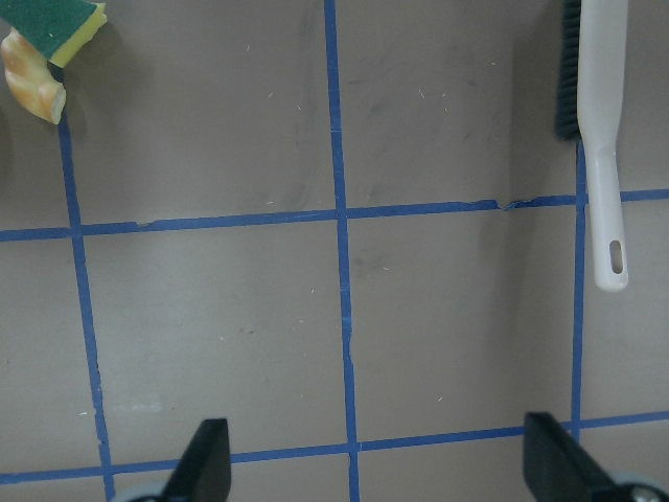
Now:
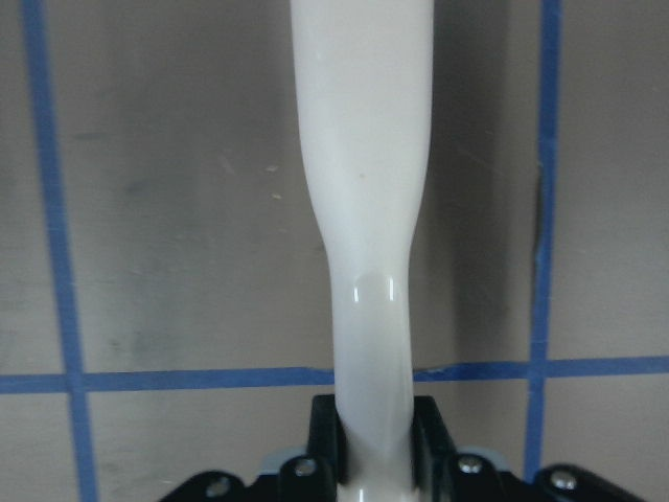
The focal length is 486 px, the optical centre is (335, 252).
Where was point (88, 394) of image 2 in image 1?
[347, 221]
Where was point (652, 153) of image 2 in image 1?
[637, 78]
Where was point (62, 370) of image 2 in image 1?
[334, 207]
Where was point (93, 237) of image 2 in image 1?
[353, 134]
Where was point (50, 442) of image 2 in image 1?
[326, 249]
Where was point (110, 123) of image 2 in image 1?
[364, 73]
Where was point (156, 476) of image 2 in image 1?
[381, 267]
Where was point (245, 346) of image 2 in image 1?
[429, 191]
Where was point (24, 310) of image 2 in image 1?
[317, 174]
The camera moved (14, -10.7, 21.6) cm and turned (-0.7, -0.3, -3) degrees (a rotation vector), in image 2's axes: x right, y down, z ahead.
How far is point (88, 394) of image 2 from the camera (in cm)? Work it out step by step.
In image 1: (347, 221)
Lens distortion: small
Corrected for the turn = (347, 221) rotated by (0.7, 0.3, 3) degrees = (351, 216)
Shift in x = 351 − 88 = 263 px
Pixels from centre = 351 − 335 = 16 px
Depth = (focal length × move right − pixels from centre × move ahead) ÷ shift = (486 × 14 − 16 × 21.6) ÷ 263 = (6804 − 345.6) ÷ 263 = 6458.4 ÷ 263 = 24.6 cm
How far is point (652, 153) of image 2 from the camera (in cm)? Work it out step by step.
In image 1: (637, 78)
Lens distortion: small
Corrected for the turn = (637, 78) rotated by (0.7, 0.3, 3) degrees = (651, 87)
Shift in y = 87 − 153 = -66 px
Pixels from centre = 87 − 252 = -165 px
Depth = (focal length × move down − pixels from centre × move ahead) ÷ shift = (486 × (-10.7) − (-165) × 21.6) ÷ (-66) = (-5200.2 − (-3564)) ÷ (-66) = -1636.2 ÷ (-66) = 24.8 cm
